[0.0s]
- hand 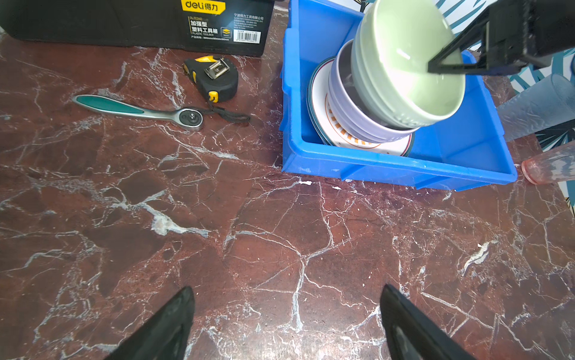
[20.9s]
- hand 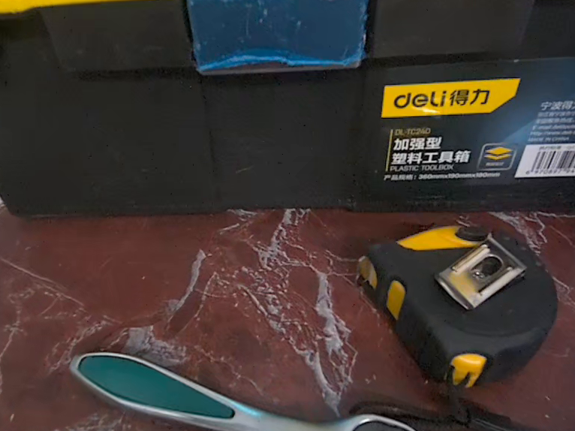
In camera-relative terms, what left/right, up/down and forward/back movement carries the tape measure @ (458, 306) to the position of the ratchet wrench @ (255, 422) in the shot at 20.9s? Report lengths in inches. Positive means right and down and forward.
[-3.2, +1.7, +0.1]

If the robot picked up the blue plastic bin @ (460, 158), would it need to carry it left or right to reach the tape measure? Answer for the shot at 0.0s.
left

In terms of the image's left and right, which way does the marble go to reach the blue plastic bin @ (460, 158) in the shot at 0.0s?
right

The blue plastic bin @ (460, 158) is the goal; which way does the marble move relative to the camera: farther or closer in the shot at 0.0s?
farther

